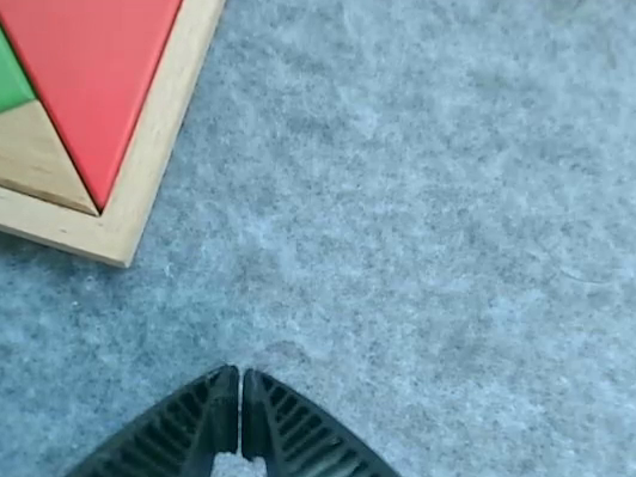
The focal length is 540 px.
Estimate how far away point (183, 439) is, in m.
0.102
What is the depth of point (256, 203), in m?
0.151
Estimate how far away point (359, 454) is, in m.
0.095
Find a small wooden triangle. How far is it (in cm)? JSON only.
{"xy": [14, 151], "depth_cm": 13.4}
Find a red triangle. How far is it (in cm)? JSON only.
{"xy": [89, 47], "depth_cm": 14.1}
